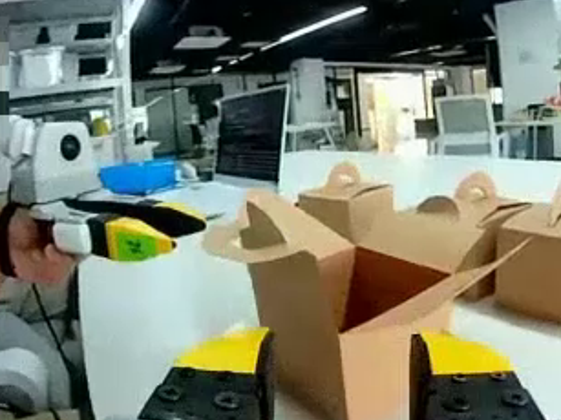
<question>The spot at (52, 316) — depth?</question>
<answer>approximately 34.1 inches</answer>
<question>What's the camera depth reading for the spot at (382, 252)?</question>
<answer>approximately 11.3 inches</answer>
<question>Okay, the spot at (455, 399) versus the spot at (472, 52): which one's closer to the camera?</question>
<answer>the spot at (455, 399)</answer>
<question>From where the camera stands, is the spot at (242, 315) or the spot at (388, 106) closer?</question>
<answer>the spot at (242, 315)</answer>
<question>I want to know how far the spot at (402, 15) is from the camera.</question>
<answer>approximately 185.7 inches</answer>
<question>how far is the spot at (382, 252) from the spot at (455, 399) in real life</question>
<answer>approximately 8.7 inches</answer>
